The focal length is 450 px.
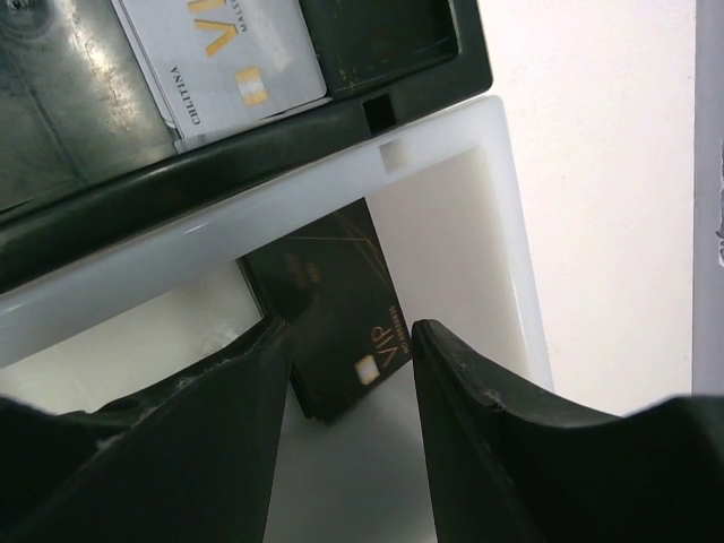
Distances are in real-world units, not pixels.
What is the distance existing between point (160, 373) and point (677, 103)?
1.112 feet

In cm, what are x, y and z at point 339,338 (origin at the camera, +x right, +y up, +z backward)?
(-0.8, -2.9, -18.2)

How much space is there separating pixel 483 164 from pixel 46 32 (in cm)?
12.7

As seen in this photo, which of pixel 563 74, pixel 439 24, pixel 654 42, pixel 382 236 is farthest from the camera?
pixel 654 42

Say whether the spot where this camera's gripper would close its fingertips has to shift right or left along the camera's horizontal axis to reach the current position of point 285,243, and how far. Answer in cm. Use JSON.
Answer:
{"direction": "left", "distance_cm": 2.4}

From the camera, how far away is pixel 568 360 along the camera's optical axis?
0.934 feet

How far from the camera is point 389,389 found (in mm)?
194

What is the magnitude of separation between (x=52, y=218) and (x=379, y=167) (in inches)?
2.50

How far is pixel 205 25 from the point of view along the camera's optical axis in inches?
5.40

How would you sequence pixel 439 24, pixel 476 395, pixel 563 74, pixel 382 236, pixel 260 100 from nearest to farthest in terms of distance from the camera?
pixel 476 395, pixel 439 24, pixel 260 100, pixel 382 236, pixel 563 74

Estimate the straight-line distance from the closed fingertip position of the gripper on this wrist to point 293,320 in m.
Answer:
0.03

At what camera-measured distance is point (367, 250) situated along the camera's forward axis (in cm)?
17.9

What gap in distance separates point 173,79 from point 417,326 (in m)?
0.11

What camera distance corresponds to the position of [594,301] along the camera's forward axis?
0.937 feet

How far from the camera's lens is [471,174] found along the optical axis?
4.60 inches

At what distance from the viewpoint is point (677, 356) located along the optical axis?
35.5 centimetres

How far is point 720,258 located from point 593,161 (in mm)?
183

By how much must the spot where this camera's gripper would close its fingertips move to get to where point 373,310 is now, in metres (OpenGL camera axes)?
(0.009, 0.001, -0.038)

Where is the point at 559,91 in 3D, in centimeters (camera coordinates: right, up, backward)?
(10.6, 9.4, -23.3)

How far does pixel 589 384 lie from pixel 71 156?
1.044ft

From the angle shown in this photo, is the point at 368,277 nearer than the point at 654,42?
Yes

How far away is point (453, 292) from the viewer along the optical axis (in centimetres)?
14.9

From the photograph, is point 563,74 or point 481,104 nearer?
point 481,104

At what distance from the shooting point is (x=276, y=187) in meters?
0.09

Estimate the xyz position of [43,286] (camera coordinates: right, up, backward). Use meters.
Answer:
(-0.053, -0.003, -0.074)

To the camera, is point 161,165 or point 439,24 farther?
point 439,24

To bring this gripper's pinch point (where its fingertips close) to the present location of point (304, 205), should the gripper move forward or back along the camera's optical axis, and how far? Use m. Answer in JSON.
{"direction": "back", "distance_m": 0.056}
